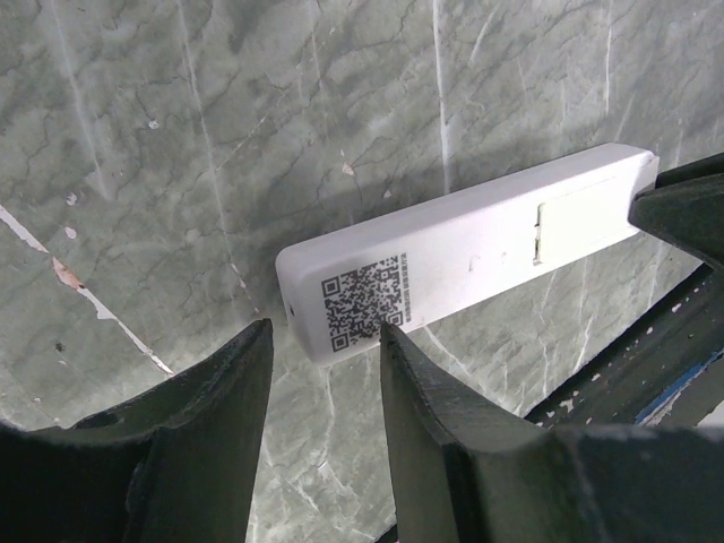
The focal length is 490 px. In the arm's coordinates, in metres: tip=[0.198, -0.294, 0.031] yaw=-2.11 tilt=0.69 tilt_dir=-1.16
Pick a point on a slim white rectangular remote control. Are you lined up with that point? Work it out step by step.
Slim white rectangular remote control: pixel (417, 263)
Where the gripper would land if it went straight down: (325, 331)
Gap right in the image ≈ 0.030 m
Gap up in the image ≈ 0.020 m
Image right, in the arm's axes = (cos(yaw), sin(yaw)) = (cos(-2.11), sin(-2.11)) = (-0.513, -0.858)
Image up, in the arm's axes = (-sin(yaw), cos(yaw)) = (0.858, -0.513)
Move = gap right * image right + gap up * image up = 0.030 * (-0.513, -0.858) + 0.020 * (0.858, -0.513) = (0.002, -0.036) m
New position = tip + move = (0.198, -0.294) + (0.002, -0.036) = (0.200, -0.330) m
Distance to move = sqrt(0.002^2 + (-0.036)^2) = 0.036 m
Lined up (within 0.02 m)? 0.036 >= 0.02, so no
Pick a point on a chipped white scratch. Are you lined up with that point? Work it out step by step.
Chipped white scratch: pixel (484, 28)
Where the gripper would land if it went straight down: (325, 331)
Gap right in the image ≈ 0.063 m
Gap up in the image ≈ 0.090 m
Image right, in the arm's axes = (cos(yaw), sin(yaw)) = (cos(-2.11), sin(-2.11)) = (-0.513, -0.858)
Image up, in the arm's axes = (-sin(yaw), cos(yaw)) = (0.858, -0.513)
Move = gap right * image right + gap up * image up = 0.063 * (-0.513, -0.858) + 0.090 * (0.858, -0.513) = (0.045, -0.100) m
New position = tip + move = (0.198, -0.294) + (0.045, -0.100) = (0.243, -0.394) m
Distance to move = sqrt(0.045^2 + (-0.100)^2) = 0.110 m
Lined up (within 0.02 m)? 0.110 >= 0.02, so no
